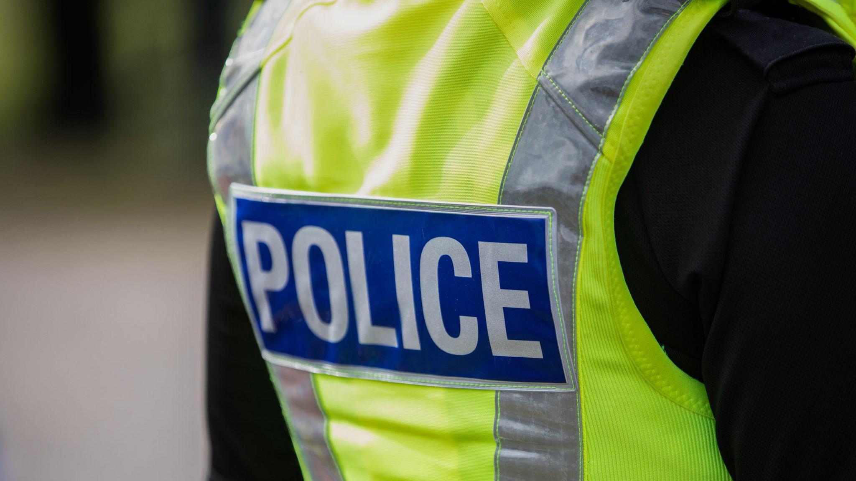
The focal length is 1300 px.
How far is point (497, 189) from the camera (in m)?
0.762
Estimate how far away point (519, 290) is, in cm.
76.1
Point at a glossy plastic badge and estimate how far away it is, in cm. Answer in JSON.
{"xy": [402, 289], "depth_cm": 80.2}
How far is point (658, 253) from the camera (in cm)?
71.6
